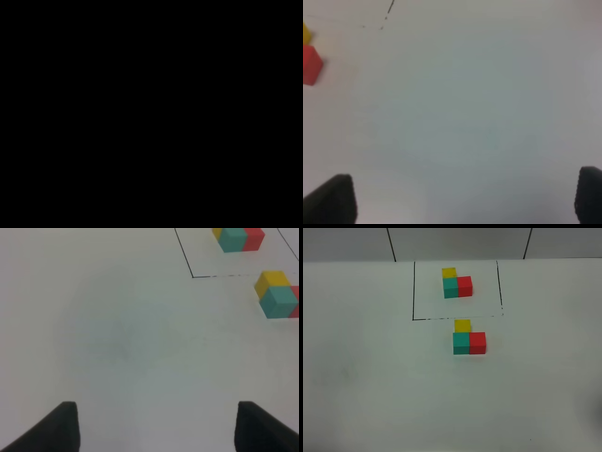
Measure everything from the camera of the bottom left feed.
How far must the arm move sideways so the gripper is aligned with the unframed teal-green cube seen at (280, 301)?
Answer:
Right 20.4 cm
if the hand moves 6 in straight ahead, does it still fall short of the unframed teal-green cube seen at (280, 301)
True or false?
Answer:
True
